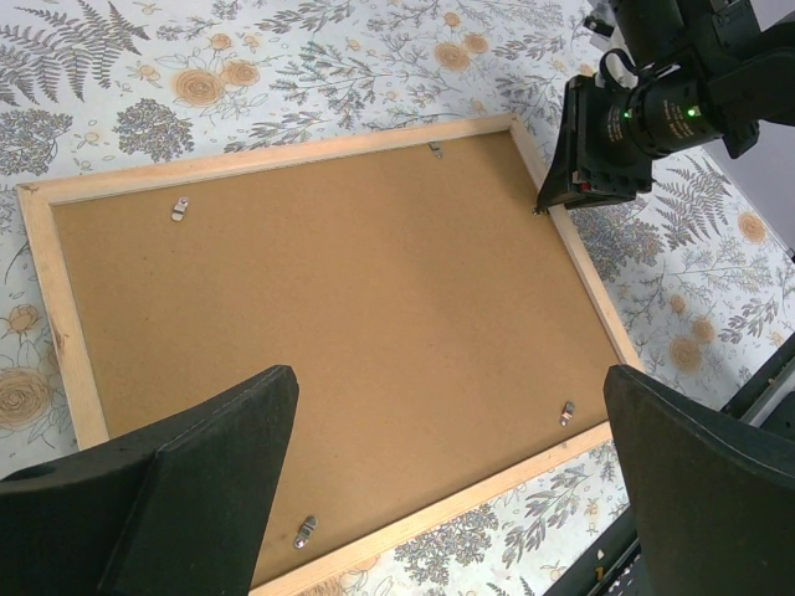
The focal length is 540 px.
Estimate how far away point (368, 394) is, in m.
0.42
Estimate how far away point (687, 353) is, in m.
0.55
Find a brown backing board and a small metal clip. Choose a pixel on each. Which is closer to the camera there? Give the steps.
Brown backing board: at (368, 270), depth ≈ 46.0 cm
Small metal clip: at (306, 530), depth ≈ 37.3 cm
Depths: 37.3 < 46.0
Closer to the camera: small metal clip
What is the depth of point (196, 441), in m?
0.09
